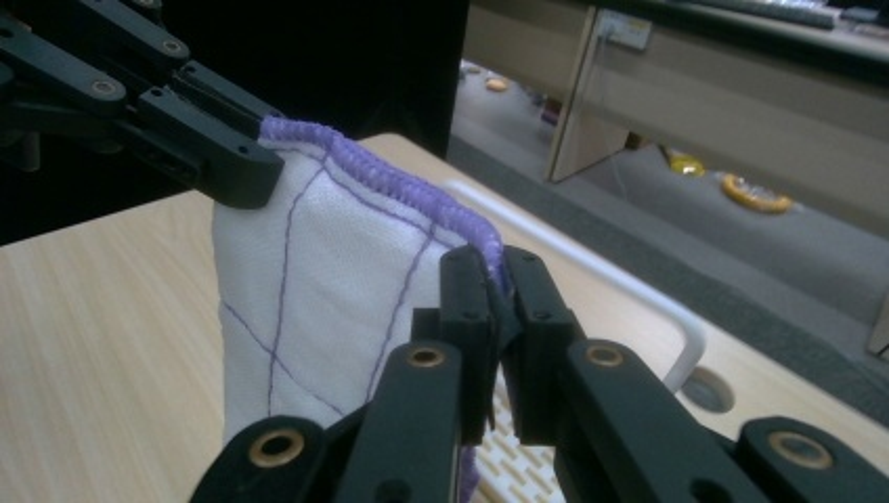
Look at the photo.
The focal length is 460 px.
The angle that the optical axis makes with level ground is 39°.
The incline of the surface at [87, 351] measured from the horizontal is 0°.
